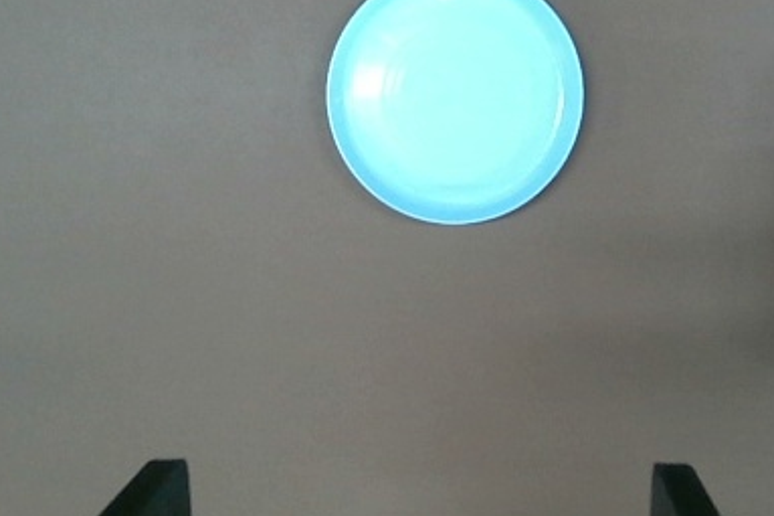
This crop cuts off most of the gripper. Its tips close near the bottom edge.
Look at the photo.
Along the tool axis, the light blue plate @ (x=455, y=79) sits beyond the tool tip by 42.7 centimetres.
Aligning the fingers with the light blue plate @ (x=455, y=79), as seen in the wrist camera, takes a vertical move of 12.2 centimetres up.
